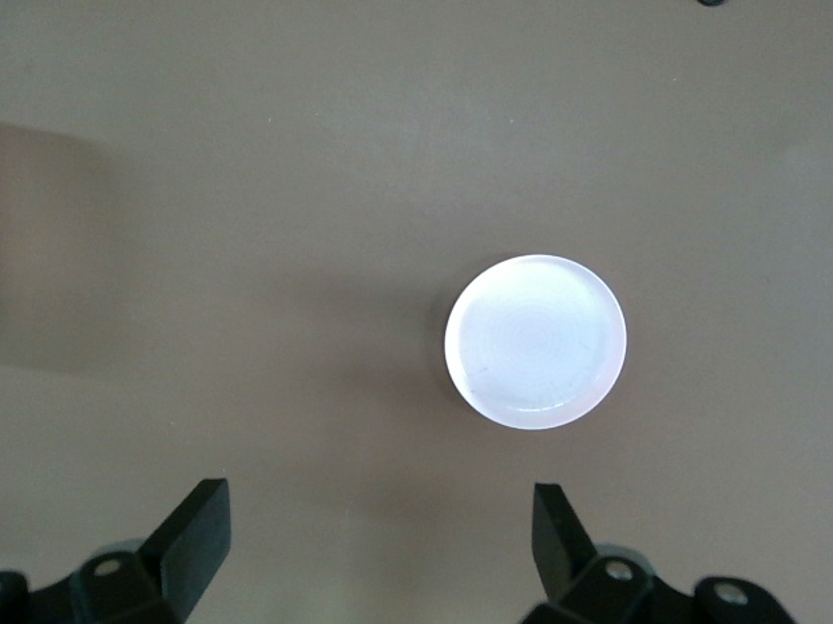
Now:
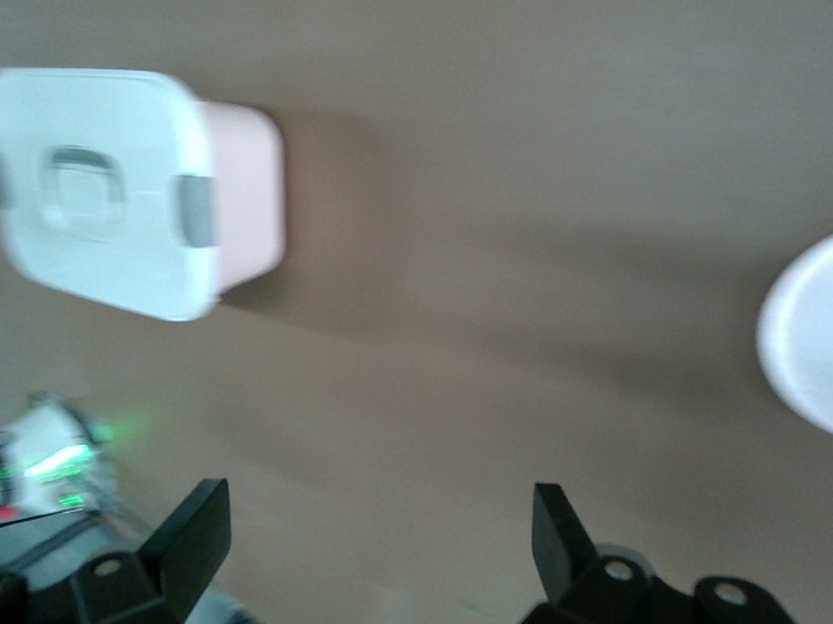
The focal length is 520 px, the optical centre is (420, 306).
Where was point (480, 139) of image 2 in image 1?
[208, 178]
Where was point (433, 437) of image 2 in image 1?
[167, 470]
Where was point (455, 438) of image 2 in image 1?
[190, 469]
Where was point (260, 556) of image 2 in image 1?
out of view
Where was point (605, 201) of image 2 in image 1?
[320, 239]
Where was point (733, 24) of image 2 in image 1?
[407, 109]
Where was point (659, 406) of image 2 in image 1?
[373, 415]
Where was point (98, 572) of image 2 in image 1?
on the gripper
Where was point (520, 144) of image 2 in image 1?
[246, 186]
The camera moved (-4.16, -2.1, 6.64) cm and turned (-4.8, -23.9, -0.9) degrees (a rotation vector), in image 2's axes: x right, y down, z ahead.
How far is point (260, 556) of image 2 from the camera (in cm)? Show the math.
In image 1: out of view, so can't triangulate
Estimated depth ≈ 81.3 cm
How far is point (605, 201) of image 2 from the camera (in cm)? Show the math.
In image 1: (320, 239)
Lens distortion: small
Corrected for the turn = (320, 239) rotated by (4.8, 23.9, 0.9) degrees = (542, 193)
Parallax in x = 542 − 605 = -63 px
Pixels from centre = 542 − 420 = 122 px
Depth = (focal length × move right − pixels from centre × move ahead) / parallax = (520 × (-4.16) − 122 × 6.64) / (-63) = (-2163.2 − 810.08) / (-63) = -2973.28 / (-63) = 47.2 cm
